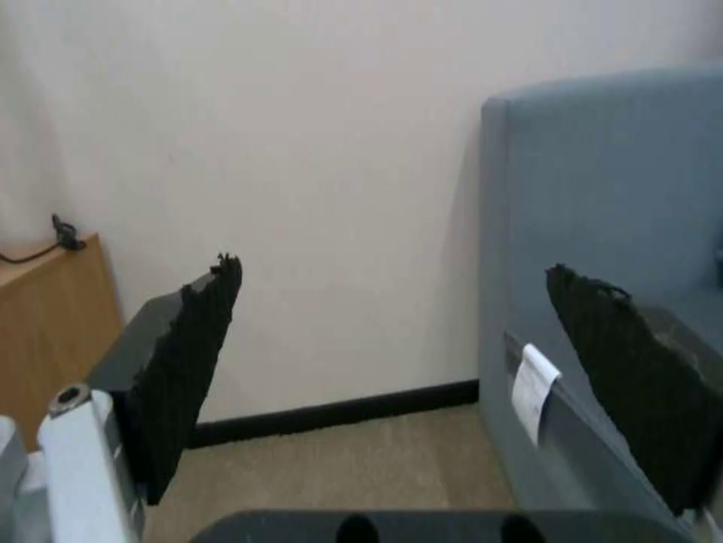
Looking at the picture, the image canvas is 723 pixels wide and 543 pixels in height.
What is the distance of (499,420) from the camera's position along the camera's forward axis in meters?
0.796

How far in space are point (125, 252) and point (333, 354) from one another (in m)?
0.502

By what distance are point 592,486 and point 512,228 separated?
355mm

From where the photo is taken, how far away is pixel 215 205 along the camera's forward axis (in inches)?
31.68

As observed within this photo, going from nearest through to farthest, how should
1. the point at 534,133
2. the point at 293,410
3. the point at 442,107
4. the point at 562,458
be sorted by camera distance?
the point at 562,458, the point at 534,133, the point at 442,107, the point at 293,410

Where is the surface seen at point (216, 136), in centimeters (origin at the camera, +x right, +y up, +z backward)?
(-30.6, 20.8, -77.0)

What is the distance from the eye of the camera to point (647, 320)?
0.090 m

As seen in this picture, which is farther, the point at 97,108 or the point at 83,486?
the point at 97,108

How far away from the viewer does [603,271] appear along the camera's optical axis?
2.258 feet

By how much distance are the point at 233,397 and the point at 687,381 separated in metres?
0.964

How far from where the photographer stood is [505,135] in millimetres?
668

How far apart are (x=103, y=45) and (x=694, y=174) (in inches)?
43.83

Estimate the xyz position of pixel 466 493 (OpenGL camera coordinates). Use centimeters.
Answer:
(22.0, -35.6, -77.7)

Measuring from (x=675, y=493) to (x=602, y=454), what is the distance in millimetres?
408

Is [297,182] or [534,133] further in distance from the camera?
[297,182]

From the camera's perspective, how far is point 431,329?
0.924 meters

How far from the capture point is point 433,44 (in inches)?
29.72

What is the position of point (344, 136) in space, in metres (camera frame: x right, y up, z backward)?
(-0.039, 0.213, -0.789)

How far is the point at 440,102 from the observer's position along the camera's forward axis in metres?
0.784

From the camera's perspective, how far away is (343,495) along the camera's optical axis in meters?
0.797

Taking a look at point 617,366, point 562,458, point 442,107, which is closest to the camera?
point 617,366

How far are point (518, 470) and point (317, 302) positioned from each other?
49.8 centimetres

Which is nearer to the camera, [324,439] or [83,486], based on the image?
[83,486]
